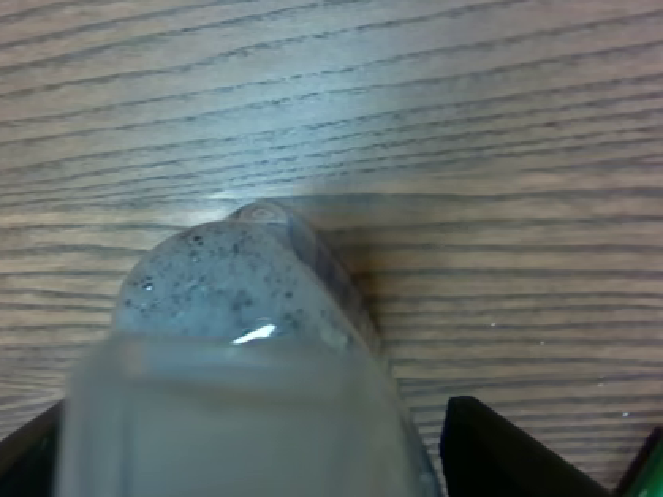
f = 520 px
viewer distance to the spot at pixel (8,132) (millimeters) = 176
Euclidean the spot at pixel (21,87)–the spot at pixel (584,421) (millimeters) = 237
viewer distance to the spot at pixel (412,257) (millimeters) = 186
the spot at pixel (584,421) z-depth (millimeters) = 195
measured depth of the spot at pixel (472,261) (millimeters) = 187
